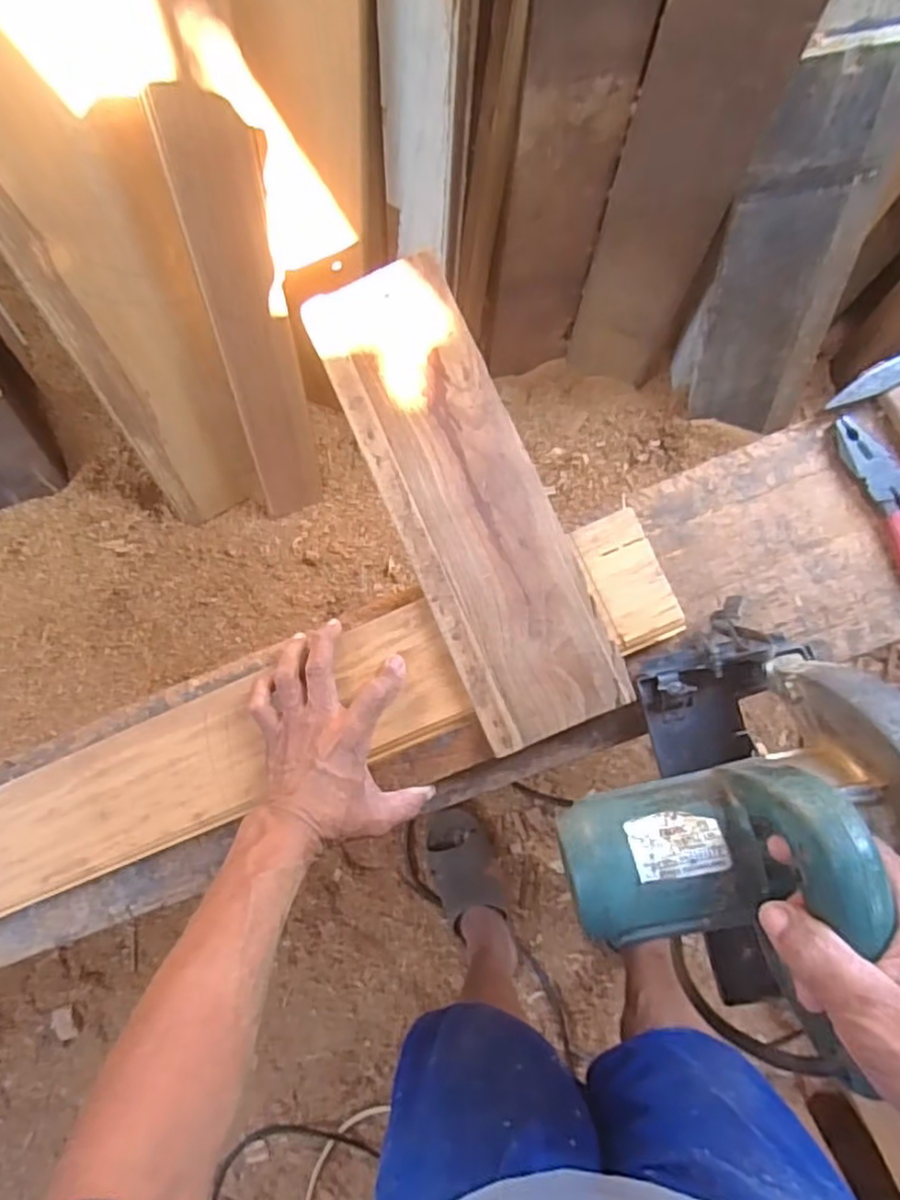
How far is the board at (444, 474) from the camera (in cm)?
55.7
